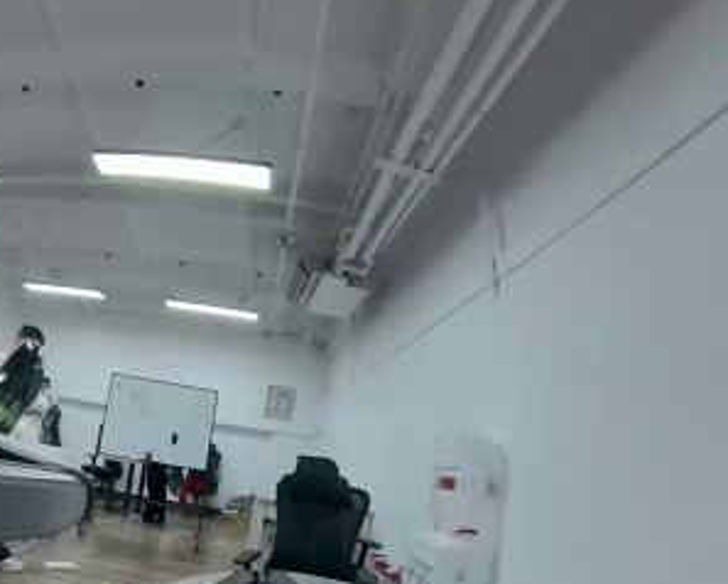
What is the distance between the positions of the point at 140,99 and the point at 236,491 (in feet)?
14.759

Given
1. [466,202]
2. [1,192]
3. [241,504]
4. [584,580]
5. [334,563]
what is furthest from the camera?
[241,504]

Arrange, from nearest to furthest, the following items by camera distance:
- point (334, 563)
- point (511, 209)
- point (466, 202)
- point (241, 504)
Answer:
1. point (334, 563)
2. point (511, 209)
3. point (466, 202)
4. point (241, 504)

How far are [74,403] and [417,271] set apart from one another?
15.297ft

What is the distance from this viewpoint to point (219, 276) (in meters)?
4.679

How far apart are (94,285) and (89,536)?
3.518 m

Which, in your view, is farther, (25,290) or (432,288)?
(25,290)

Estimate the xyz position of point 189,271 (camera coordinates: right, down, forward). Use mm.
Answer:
(-2255, -353, 4578)

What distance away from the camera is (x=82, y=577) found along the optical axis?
1.501m

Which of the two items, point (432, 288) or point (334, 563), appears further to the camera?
point (432, 288)

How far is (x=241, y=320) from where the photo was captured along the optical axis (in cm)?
502.3

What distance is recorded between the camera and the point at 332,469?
2359 mm

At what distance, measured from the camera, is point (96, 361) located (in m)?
4.196

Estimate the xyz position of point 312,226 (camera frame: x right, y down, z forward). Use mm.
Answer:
(-491, -649, 3708)

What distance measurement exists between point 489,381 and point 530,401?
339mm

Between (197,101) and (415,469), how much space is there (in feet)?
10.286

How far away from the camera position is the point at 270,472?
4367 millimetres

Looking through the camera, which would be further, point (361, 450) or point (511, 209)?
point (361, 450)

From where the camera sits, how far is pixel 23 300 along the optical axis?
4.114 m

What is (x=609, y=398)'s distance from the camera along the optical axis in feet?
3.835

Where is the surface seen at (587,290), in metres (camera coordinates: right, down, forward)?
(0.858, -0.036, 1.410)

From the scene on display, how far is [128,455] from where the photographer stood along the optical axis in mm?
2898

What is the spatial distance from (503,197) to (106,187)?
11.214 feet
